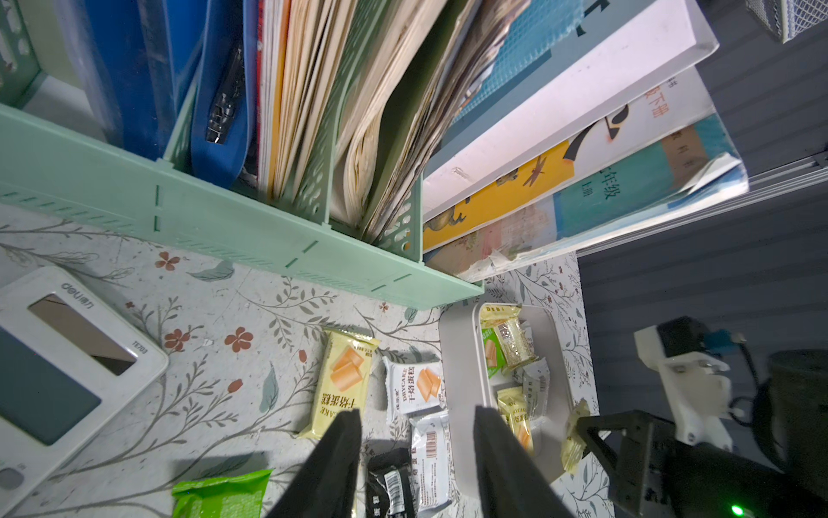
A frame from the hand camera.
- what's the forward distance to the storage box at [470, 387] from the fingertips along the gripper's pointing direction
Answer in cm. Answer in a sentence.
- To be level with the storage box at [470, 387], the gripper must still advance 15.1 cm.
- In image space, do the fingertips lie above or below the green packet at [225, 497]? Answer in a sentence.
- The fingertips appear above the green packet at [225, 497] in the image.
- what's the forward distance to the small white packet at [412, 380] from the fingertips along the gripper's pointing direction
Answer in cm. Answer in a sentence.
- To be level with the small white packet at [412, 380], the gripper must still advance 13.9 cm.
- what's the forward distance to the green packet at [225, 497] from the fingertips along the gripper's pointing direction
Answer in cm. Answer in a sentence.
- To be level with the green packet at [225, 497], the gripper must still advance 3.2 cm.
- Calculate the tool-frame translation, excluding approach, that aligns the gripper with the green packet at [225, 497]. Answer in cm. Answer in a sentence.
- It's 11.2 cm to the left and 11.0 cm down in the gripper's frame.
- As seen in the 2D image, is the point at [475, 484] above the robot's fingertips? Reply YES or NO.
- NO.
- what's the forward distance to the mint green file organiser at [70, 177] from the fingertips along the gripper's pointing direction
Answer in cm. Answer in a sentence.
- To be level with the mint green file organiser at [70, 177], the gripper must still advance 7.7 cm.
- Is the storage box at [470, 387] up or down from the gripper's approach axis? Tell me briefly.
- Move down.
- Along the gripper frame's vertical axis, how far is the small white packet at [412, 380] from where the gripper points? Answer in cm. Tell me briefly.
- It's 13.8 cm down in the gripper's frame.
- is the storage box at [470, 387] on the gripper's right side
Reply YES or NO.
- YES
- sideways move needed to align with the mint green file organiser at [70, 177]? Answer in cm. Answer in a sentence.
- Centering the tool tip on the mint green file organiser at [70, 177] calls for a sideways translation of 16.3 cm to the left.
